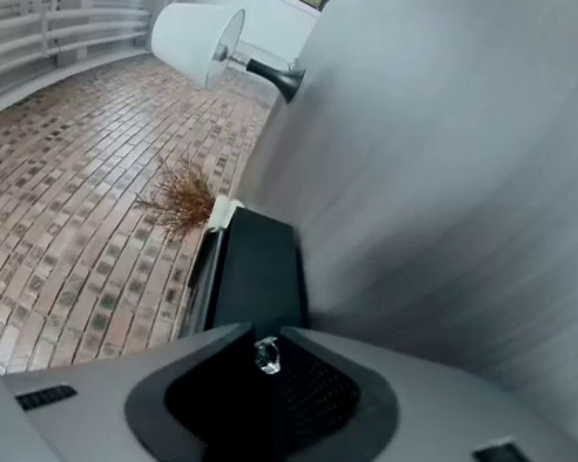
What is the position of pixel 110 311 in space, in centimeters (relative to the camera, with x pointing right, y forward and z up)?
(-51.1, 45.5, -24.4)

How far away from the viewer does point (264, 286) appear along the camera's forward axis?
153mm

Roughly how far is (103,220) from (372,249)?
2.805ft

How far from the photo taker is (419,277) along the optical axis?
87 millimetres

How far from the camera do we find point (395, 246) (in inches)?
4.10

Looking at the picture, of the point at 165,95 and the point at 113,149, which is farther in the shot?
the point at 165,95

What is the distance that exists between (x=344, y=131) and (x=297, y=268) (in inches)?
5.46

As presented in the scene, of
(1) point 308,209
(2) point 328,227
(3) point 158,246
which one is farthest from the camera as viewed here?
(3) point 158,246

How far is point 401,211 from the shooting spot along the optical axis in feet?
0.351

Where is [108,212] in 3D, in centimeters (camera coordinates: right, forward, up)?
(-67.4, 60.4, 6.6)

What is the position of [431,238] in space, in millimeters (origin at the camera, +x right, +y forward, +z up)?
(65, 86, -4)

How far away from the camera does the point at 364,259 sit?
12.2cm

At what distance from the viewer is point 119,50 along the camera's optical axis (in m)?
1.526

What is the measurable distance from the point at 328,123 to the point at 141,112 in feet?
4.715

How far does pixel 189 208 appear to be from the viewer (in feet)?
1.542

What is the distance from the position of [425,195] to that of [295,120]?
13.44 inches

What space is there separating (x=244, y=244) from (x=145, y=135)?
1.207m

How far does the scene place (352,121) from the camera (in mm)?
177

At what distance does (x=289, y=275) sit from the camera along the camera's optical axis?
167mm

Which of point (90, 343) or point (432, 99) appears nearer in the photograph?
point (432, 99)

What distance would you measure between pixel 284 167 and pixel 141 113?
4.375ft

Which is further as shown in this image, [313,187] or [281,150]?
[281,150]

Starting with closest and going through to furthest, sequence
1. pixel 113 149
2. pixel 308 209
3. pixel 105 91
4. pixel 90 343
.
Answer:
1. pixel 308 209
2. pixel 90 343
3. pixel 113 149
4. pixel 105 91
